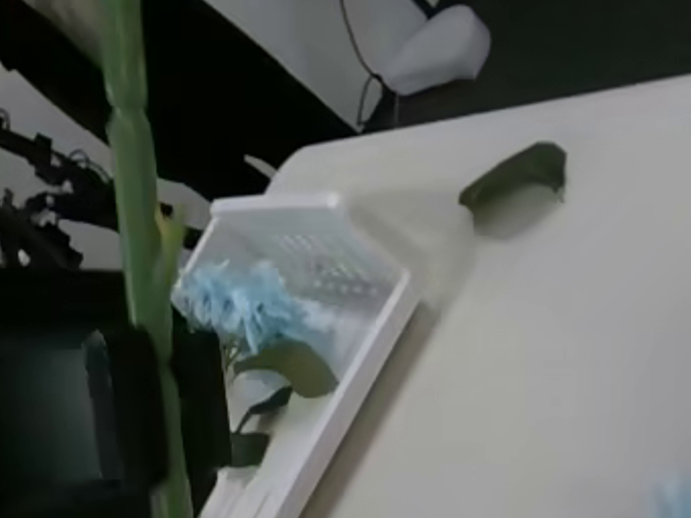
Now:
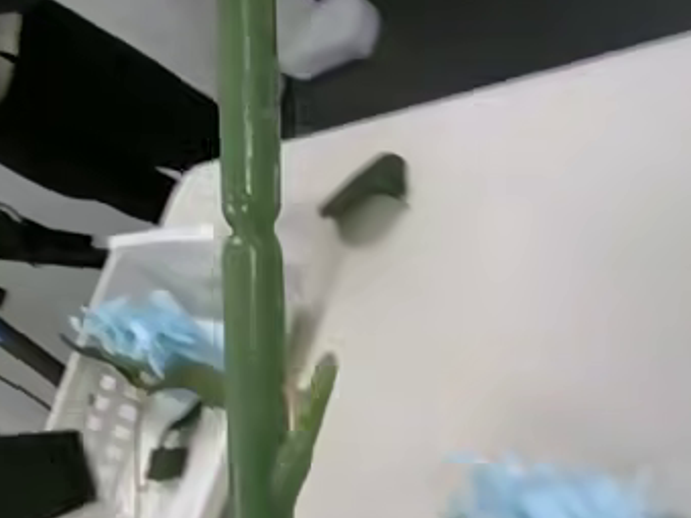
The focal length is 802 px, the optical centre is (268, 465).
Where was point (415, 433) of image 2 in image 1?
[554, 448]
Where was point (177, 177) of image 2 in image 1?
[271, 170]
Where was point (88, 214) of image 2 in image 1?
[167, 198]
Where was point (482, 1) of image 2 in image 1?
[606, 32]
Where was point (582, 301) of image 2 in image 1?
out of view
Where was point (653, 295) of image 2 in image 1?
out of view
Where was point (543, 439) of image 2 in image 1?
out of view
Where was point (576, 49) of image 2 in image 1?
out of view
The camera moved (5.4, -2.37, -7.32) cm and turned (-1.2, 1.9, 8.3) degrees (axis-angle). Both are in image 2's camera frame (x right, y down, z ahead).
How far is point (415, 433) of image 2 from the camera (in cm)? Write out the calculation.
Same point in image 1: (554, 448)
Lens distortion: small
Without the rotation = (554, 448) rotated by (1.2, -1.9, -8.3) degrees = (518, 393)
Parallax in x = 518 − 415 = 103 px
Pixels from centre = 518 − 268 = 250 px
Depth = (focal length × move right − pixels from centre × move ahead) ÷ parallax = (802 × 5.4 − 250 × (-7.32)) ÷ 103 = (4330.8 − (-1830)) ÷ 103 = 6160.8 ÷ 103 = 59.8 cm
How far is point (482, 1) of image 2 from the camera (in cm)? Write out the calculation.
Same point in image 1: (606, 32)
Lens distortion: too large to triangulate
Estimated depth ≈ 190.4 cm
